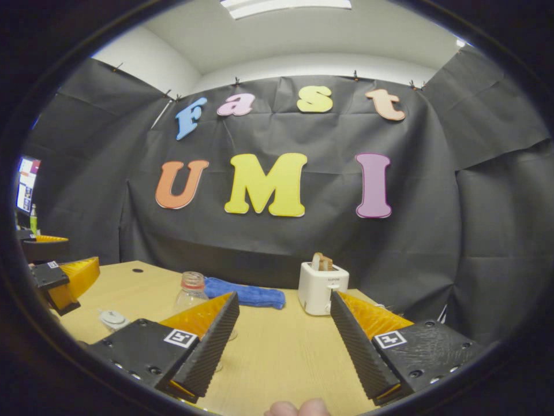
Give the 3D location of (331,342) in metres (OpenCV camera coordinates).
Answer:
(0.120, 0.355, 0.308)

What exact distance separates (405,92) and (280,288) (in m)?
1.490

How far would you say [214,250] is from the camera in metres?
0.755

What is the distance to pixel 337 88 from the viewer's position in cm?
90.8

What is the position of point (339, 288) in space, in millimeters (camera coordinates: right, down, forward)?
(168, 250, 446)

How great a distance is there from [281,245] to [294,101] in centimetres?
91.0

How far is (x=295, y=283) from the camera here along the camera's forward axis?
70.2cm

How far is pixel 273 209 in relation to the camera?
75.2 centimetres

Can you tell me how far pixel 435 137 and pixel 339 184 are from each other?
0.654 m

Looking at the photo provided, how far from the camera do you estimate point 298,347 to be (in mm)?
297

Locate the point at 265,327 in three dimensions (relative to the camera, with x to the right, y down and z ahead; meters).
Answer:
(-0.037, 0.355, 0.395)

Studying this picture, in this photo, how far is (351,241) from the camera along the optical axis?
66.8 cm

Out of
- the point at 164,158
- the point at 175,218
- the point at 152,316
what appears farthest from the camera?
the point at 164,158

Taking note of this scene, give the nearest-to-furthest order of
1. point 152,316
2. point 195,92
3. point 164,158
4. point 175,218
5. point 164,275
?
1. point 152,316
2. point 164,275
3. point 175,218
4. point 164,158
5. point 195,92

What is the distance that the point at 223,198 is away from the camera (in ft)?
2.673

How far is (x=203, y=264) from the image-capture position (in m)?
0.766

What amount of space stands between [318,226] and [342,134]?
51.6 cm

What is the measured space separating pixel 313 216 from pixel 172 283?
2.167 feet

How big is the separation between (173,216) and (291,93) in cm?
106.4

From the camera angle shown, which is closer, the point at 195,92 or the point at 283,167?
the point at 283,167

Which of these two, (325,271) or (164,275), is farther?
(164,275)

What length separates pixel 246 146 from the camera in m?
0.874
